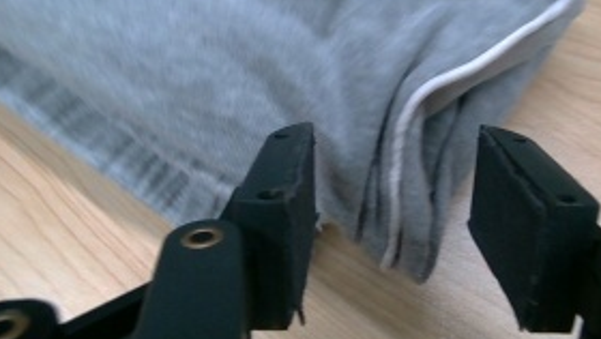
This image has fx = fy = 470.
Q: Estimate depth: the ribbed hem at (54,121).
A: ~181 millimetres
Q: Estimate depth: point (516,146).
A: ~87 millimetres
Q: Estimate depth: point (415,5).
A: ~140 millimetres
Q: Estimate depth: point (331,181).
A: ~132 millimetres
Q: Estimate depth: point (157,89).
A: ~161 millimetres
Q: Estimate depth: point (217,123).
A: ~153 millimetres
